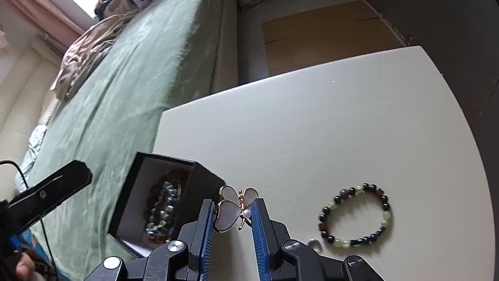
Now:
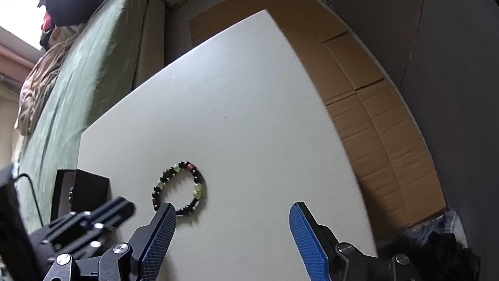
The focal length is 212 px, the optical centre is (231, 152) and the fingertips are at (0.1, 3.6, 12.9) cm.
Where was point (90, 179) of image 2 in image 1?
[205, 175]
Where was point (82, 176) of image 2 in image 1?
[197, 170]
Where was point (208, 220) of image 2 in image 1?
[391, 253]
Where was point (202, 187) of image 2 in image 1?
[389, 216]
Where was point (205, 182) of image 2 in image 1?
[392, 210]
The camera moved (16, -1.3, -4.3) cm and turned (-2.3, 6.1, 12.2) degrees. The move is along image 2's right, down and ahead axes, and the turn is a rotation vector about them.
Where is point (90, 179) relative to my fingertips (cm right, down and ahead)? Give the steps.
Same point in image 1: (205, 175)
Lens distortion: too large to triangulate
Depth by eye ≈ 25.3 cm
Right of the camera ≈ -20.2 cm
Down from the camera ≈ 3.9 cm
Offset = (right, down, depth) - fingertips = (-20.2, 3.9, 25.3) - (0.1, 3.6, 12.9) = (-20.3, 0.3, 12.4) cm
Would closing now pinch that exact spot? no
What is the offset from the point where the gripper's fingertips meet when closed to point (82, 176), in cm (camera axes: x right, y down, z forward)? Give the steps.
Same point in image 1: (197, 170)
Lens distortion: too large to triangulate
Depth by eye ≈ 24.2 cm
Right of the camera ≈ -20.7 cm
Down from the camera ≈ 3.4 cm
Offset = (right, down, depth) - fingertips = (-20.7, 3.4, 24.2) - (0.1, 3.6, 12.9) = (-20.8, -0.2, 11.3) cm
Would closing now pinch that exact spot? no
